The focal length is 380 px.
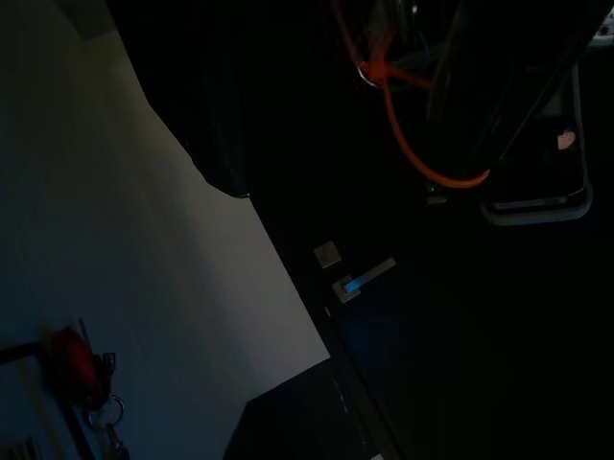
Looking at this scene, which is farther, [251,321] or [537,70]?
[251,321]

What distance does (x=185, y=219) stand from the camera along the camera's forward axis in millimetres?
898

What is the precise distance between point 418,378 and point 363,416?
6.14 inches

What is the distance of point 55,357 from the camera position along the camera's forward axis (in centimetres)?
27.5

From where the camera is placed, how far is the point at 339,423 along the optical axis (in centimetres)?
86.7

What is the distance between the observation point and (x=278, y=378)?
34.34 inches

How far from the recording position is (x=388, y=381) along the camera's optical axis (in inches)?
34.55

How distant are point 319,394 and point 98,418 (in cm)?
65.7

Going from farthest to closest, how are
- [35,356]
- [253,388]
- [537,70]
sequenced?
[253,388] → [35,356] → [537,70]

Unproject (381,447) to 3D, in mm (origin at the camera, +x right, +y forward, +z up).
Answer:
(170, 864, -484)

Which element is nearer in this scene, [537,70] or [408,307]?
[537,70]

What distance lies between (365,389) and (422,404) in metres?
0.138

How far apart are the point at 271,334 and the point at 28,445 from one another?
678 mm

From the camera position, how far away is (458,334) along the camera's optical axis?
89.1 cm

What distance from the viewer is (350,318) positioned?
890mm

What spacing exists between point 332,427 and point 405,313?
12.23 inches

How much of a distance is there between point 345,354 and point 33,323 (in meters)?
0.703

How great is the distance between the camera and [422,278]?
0.904 m

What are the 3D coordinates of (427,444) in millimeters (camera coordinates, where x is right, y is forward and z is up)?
(276, 865, -479)

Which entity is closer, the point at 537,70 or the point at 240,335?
the point at 537,70

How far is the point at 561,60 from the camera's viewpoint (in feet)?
0.208

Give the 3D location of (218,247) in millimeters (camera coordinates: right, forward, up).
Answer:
(-210, 898, -28)

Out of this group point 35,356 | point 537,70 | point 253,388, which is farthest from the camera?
point 253,388
